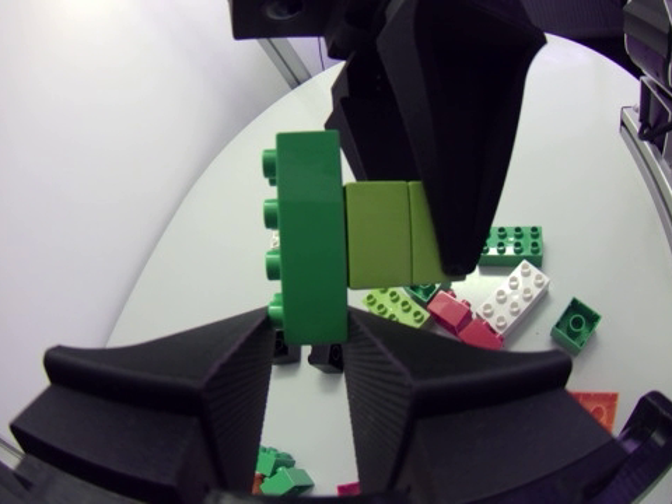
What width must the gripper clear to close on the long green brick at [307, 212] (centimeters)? about 2.0 cm
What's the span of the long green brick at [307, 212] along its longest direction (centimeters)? about 7.1 cm
